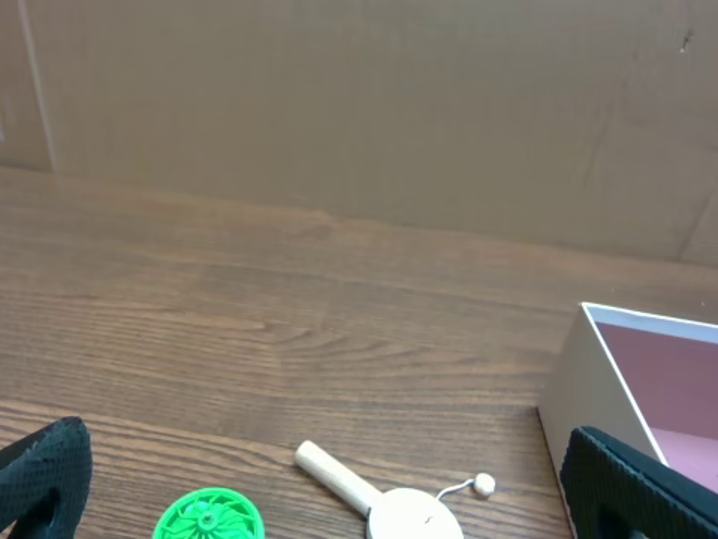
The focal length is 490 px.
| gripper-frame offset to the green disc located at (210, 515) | left by 57 mm, down by 134 mm, forward by 85 mm |
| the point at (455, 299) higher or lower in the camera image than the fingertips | higher |
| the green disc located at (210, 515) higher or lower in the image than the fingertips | lower |
